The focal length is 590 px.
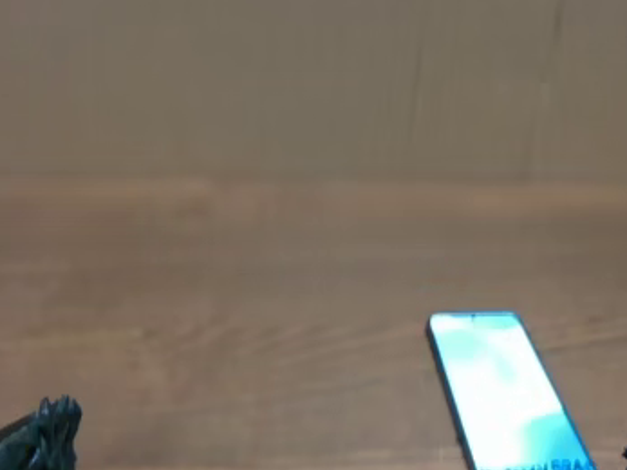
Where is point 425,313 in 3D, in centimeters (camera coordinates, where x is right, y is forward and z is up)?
(9.2, 47.5, -6.4)

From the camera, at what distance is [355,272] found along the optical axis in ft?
1.706

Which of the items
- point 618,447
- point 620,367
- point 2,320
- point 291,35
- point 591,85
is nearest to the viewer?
point 618,447

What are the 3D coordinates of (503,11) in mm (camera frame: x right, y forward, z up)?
(197, 594, 232)

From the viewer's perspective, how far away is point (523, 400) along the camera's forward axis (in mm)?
386

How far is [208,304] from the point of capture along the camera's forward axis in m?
0.479

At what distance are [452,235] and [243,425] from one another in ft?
0.977

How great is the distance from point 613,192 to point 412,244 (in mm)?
286

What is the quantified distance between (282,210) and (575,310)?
0.977ft

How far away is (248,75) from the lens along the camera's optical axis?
615 mm

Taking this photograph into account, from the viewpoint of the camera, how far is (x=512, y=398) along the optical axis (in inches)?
15.25

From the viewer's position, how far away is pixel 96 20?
1.904ft

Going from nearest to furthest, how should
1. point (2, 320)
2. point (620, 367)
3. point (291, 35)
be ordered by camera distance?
1. point (620, 367)
2. point (2, 320)
3. point (291, 35)

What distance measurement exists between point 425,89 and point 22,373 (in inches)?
18.19

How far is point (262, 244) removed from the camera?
1.818 ft

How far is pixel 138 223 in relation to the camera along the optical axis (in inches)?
22.96

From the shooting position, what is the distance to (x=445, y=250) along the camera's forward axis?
0.555 meters

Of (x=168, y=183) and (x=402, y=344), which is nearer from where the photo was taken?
(x=402, y=344)

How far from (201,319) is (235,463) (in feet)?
0.450

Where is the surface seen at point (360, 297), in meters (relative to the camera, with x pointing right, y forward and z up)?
(0.040, 0.490, -0.052)

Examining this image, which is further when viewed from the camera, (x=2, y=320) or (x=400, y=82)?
(x=400, y=82)

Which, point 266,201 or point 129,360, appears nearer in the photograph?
point 129,360

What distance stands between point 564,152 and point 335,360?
1.393 feet
